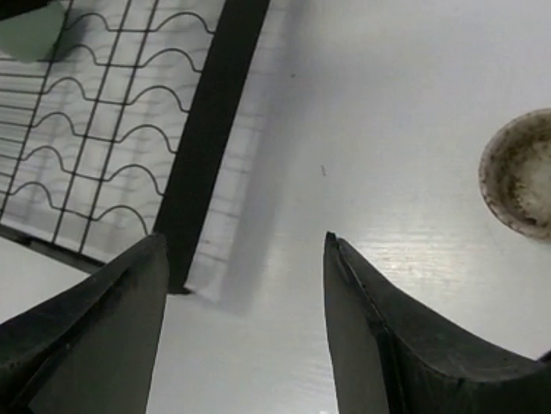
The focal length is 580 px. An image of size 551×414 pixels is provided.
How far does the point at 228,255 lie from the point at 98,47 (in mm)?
258

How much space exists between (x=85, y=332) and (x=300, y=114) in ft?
1.20

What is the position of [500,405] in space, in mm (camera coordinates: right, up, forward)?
(17, -15, 45)

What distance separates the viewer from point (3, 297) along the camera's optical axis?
569mm

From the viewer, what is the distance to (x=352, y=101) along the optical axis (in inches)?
16.47

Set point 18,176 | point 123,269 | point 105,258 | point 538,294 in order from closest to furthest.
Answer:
point 123,269
point 538,294
point 105,258
point 18,176

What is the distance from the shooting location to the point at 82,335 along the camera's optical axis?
0.09m

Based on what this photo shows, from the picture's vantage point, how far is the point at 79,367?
3.29 inches

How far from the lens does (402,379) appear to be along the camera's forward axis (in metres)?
0.07

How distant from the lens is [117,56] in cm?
53.0

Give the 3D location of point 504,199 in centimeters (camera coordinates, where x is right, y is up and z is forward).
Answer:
(13.5, 0.5, 33.9)

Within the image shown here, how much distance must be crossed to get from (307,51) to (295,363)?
0.23 m

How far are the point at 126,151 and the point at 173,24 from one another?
0.396ft

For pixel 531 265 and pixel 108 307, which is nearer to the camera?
pixel 108 307

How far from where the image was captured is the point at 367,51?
0.42 meters

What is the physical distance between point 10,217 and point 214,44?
0.30 m

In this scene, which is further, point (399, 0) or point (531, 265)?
point (399, 0)

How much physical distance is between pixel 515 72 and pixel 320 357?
22.4 cm

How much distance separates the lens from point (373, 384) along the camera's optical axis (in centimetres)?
8.4

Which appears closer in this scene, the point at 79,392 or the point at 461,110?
the point at 79,392

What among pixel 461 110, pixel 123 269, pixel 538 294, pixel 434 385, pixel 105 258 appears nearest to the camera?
pixel 434 385

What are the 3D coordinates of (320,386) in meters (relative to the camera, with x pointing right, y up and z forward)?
(0.030, -0.118, 0.384)

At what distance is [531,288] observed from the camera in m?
0.33
